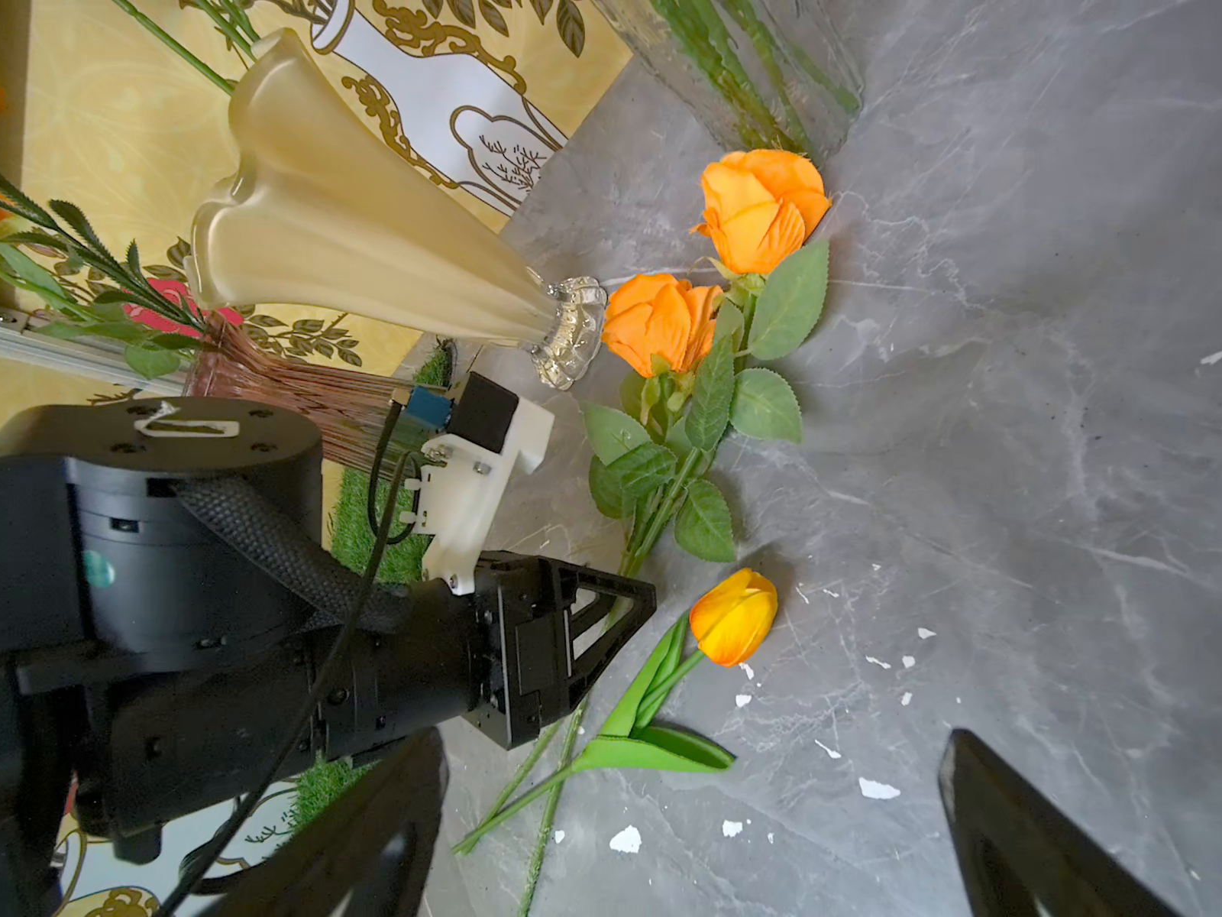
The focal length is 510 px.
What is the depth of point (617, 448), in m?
0.308
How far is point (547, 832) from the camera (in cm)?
31.9
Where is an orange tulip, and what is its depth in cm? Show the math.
Pixel: (731, 619)
Edge pixels: (701, 651), (770, 582)
Size in pixels = √((770 − 701)² + (651 − 582)²) = 98 px
True size ≈ 4.4 cm
Distance = focal length × true size ÷ size in pixels = 510 × 4.4 ÷ 98 = 22.9 cm
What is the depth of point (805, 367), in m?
0.273
